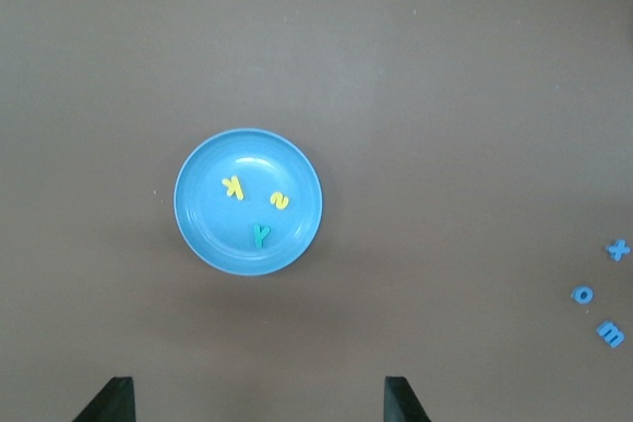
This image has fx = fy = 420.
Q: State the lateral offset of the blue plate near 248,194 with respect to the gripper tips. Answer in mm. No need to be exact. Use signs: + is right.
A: -44
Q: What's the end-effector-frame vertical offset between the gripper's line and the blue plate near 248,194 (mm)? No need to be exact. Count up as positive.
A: 68
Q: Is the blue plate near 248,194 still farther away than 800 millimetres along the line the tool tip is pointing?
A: no
